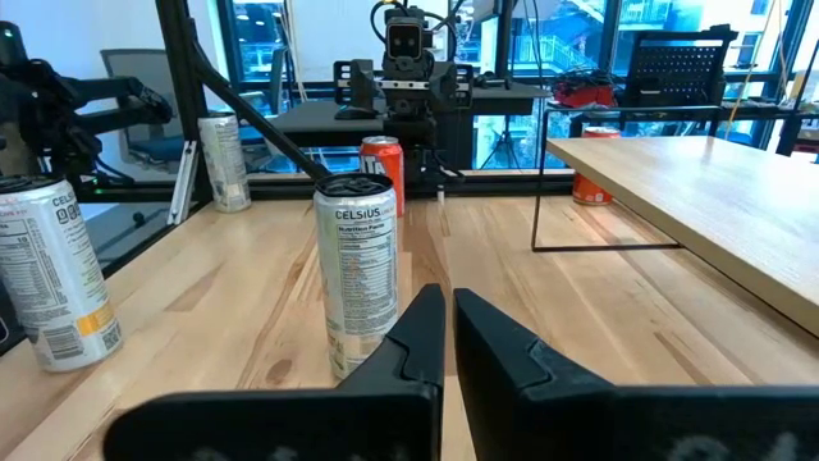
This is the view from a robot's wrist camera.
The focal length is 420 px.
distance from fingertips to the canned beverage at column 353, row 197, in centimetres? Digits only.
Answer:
16.9
